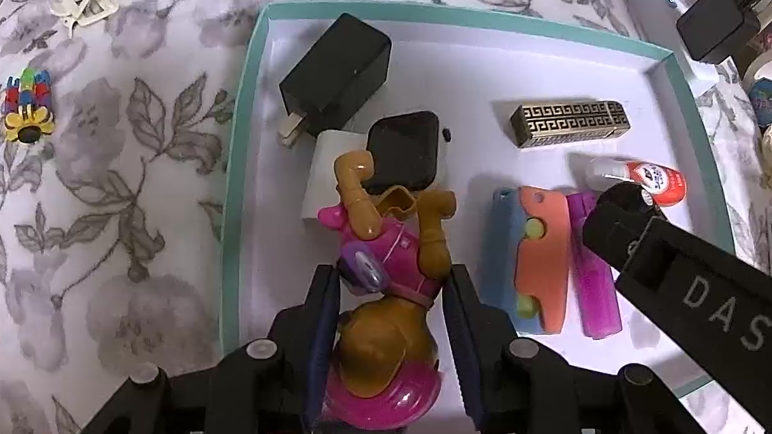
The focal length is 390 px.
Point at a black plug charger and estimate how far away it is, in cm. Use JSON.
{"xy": [344, 67], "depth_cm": 17.1}
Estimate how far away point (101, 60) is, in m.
0.20
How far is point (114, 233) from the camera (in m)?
0.17
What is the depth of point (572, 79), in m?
0.24
